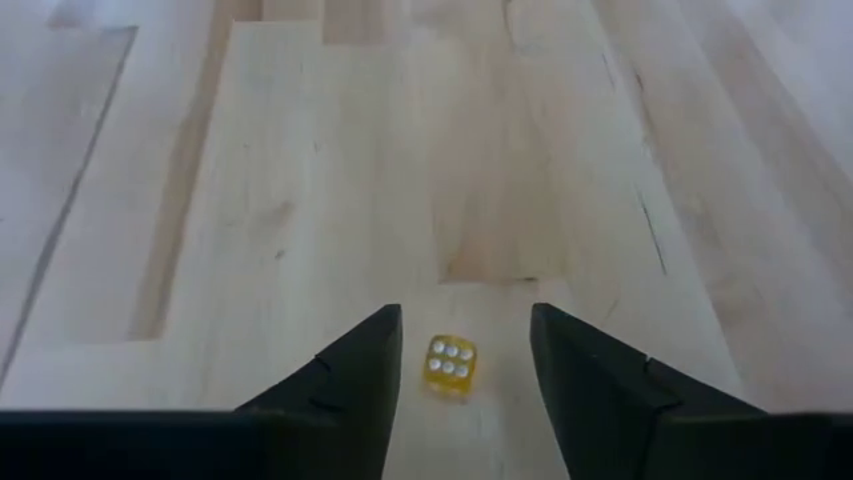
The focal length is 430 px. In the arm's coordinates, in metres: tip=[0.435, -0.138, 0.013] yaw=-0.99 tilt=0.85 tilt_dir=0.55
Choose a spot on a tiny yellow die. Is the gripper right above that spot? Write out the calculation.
Tiny yellow die: at (451, 354)
Where the gripper would land: (461, 348)
Error right in the picture ≈ -0.003 m
Error up in the picture ≈ -0.001 m
Picture right, in the arm's axes = (cos(yaw), sin(yaw)) = (cos(-0.99), sin(-0.99)) = (0.549, -0.836)
Picture up, in the arm's axes = (-sin(yaw), cos(yaw)) = (0.836, 0.549)
Move = error right × picture right + error up × picture up = -0.003 × (0.549, -0.836) + (-0.001) × (0.836, 0.549) = (-0.002, 0.002) m
Goal = tip + move = (0.435, -0.138) + (-0.002, 0.002) = (0.433, -0.136) m
Distance to move = √((-0.002)² + 0.002²) = 0.003 m
Lined up (within 0.02 m)? 0.003 < 0.02, so yes
